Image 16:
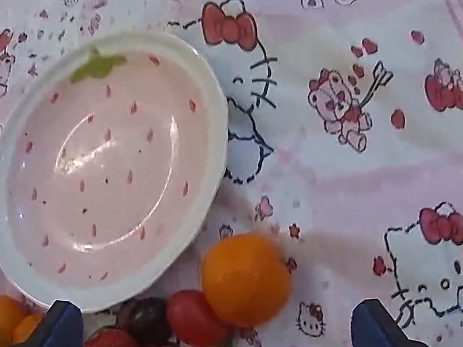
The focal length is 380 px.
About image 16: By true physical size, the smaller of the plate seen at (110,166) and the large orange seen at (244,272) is the large orange.
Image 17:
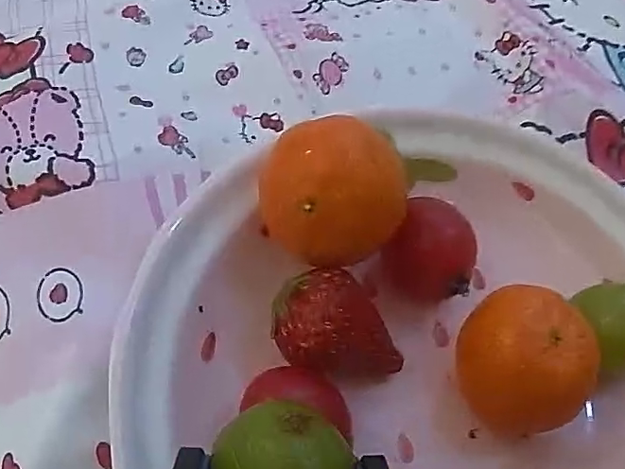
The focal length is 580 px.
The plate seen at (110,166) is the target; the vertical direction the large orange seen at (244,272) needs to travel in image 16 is up.
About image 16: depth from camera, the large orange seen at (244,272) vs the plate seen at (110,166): closer
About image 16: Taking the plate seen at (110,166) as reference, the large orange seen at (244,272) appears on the right side in the photo.
